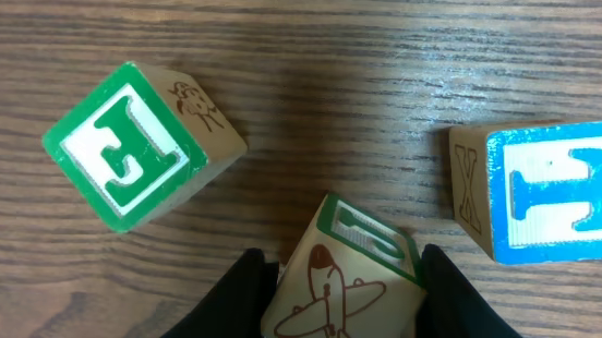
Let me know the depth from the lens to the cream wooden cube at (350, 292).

70mm

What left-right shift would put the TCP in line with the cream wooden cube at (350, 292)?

5mm right

